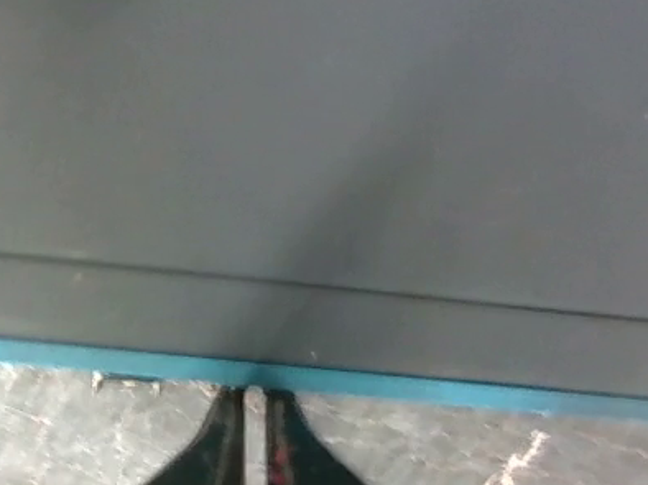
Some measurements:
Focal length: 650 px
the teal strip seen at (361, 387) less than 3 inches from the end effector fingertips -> Yes
